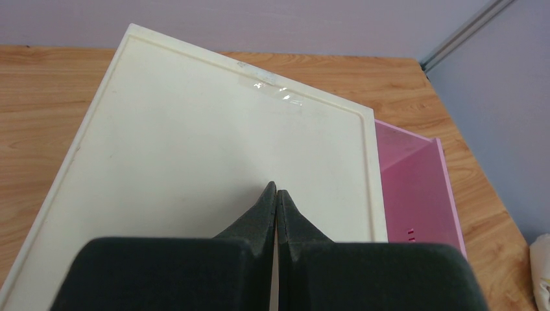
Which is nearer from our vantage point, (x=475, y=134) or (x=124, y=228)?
(x=124, y=228)

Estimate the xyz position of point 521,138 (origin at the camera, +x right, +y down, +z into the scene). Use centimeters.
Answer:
(57.4, -4.8, 65.8)

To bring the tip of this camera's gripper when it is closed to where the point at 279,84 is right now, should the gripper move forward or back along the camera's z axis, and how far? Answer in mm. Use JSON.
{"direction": "forward", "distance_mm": 31}

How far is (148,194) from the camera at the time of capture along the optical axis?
0.128 meters

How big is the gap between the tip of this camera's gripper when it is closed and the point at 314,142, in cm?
4.3

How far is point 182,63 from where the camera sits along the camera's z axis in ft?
0.528

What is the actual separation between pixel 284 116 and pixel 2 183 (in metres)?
0.328

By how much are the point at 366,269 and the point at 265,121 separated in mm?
139

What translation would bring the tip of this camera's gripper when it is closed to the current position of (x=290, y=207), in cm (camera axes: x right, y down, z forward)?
(0.5, 0.1, -3.7)

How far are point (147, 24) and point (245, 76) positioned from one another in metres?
0.314

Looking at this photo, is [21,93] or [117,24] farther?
[117,24]

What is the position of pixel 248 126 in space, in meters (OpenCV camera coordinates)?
(-0.018, -0.018, 0.160)

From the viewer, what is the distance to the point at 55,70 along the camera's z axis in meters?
0.367

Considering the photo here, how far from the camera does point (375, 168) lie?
18.1 centimetres

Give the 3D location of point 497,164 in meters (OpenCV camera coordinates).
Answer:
(0.557, 0.017, 0.706)

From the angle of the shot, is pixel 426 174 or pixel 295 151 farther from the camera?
pixel 426 174

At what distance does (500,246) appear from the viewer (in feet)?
1.876

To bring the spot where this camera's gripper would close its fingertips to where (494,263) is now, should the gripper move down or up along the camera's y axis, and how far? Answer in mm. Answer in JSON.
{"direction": "down", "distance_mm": 188}

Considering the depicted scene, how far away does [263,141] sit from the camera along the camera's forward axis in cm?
16.1

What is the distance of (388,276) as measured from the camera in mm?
32

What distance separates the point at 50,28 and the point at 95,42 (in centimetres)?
5.0

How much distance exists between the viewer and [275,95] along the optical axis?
0.176m

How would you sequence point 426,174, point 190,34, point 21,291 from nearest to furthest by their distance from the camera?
point 21,291
point 426,174
point 190,34

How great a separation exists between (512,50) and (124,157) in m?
0.838

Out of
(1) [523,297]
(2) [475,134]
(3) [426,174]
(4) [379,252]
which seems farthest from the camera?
(2) [475,134]

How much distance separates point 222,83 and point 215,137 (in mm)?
36

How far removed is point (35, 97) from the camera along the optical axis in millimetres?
344
